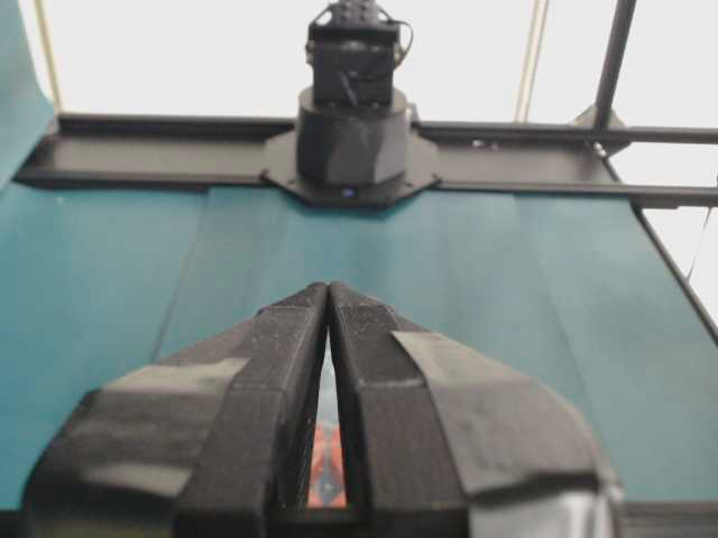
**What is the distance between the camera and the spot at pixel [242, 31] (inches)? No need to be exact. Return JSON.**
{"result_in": 57}

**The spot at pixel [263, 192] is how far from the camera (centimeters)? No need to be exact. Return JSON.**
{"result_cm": 79}

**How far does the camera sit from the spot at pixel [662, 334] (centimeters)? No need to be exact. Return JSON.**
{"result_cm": 59}

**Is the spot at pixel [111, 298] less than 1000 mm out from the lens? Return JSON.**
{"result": true}

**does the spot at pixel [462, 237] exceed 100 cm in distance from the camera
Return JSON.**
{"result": false}

